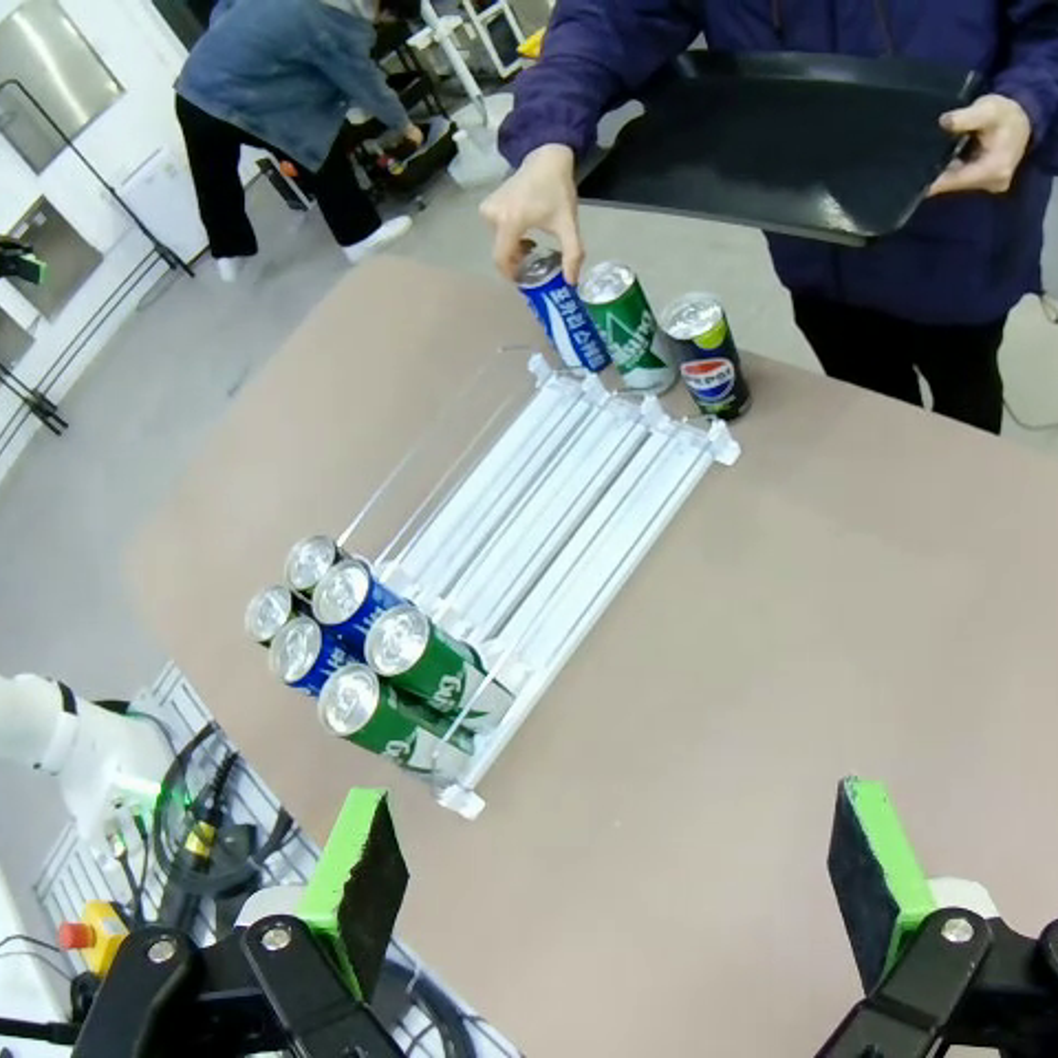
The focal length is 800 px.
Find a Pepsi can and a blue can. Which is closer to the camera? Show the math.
Pepsi can: pixel (699, 340), depth ≈ 61.1 cm
Blue can: pixel (307, 651), depth ≈ 54.3 cm
Compare the depths: 54.3 < 61.1
Closer: blue can
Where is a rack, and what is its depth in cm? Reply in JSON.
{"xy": [527, 538], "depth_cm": 70.0}
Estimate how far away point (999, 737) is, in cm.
49.3
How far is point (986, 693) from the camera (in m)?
0.510
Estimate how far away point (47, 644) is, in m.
2.484
